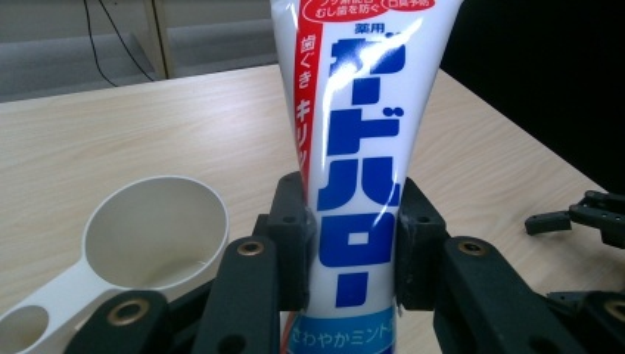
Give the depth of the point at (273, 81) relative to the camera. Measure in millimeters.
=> The camera is 466 mm from the point at (273, 81).
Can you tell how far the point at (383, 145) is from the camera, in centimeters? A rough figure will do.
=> Looks like 8 cm.
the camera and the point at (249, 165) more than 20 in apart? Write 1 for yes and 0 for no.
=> 0
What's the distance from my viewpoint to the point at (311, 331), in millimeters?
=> 84 mm, roughly.
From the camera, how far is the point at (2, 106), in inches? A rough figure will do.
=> About 14 in.
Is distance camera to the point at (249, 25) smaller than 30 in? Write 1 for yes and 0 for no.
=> 0
